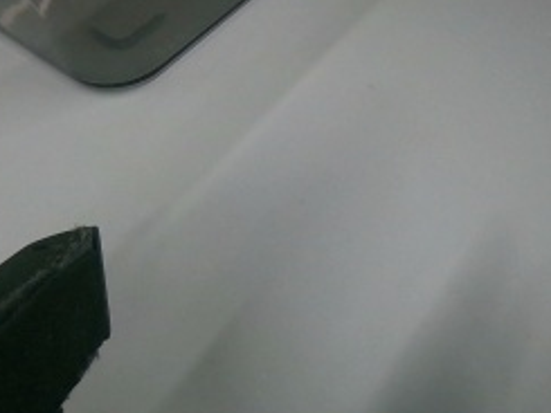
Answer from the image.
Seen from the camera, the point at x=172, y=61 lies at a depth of 176 millimeters.
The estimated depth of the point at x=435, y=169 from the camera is 149 millimeters.
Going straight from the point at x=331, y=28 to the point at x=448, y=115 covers 56 millimeters.
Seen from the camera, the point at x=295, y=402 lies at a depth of 117 millimeters.
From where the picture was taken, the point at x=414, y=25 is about 182 millimeters away.
